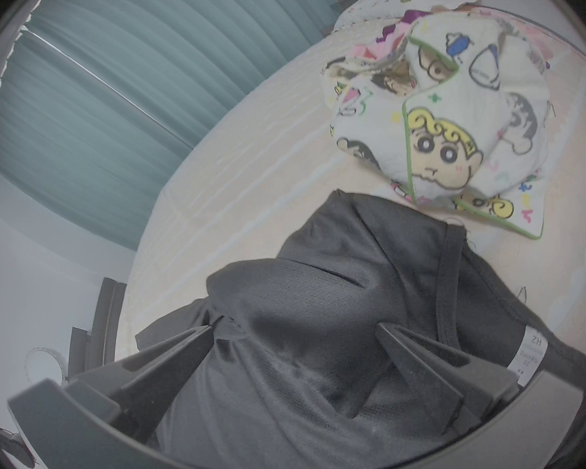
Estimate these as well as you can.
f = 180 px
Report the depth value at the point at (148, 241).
0.633 metres
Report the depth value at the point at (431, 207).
0.112 metres
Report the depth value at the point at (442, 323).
0.073 metres
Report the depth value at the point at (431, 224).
0.098 metres
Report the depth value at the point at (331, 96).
0.236 metres
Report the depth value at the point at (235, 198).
0.287 metres
